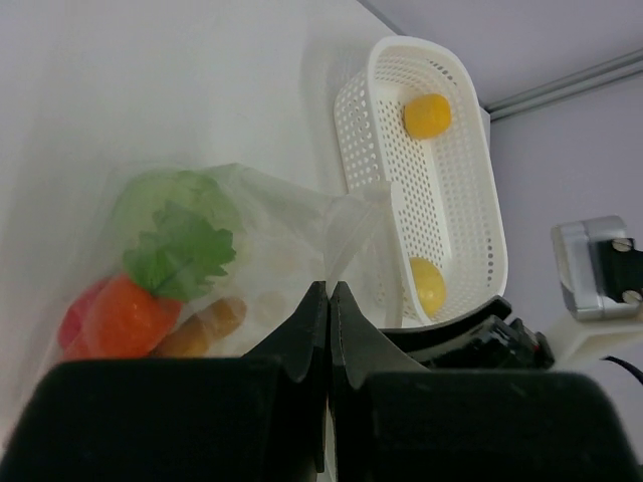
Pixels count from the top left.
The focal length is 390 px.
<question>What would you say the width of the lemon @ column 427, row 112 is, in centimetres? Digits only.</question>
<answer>6.4</answer>
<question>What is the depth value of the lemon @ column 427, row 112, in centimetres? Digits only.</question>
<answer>53.7</answer>
